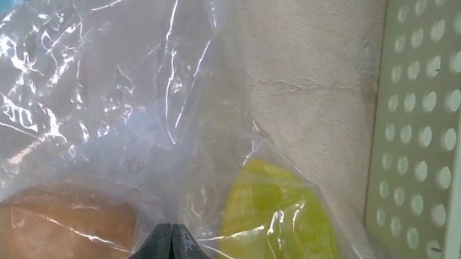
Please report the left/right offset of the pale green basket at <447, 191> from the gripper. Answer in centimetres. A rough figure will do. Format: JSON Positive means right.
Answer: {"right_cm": 10}
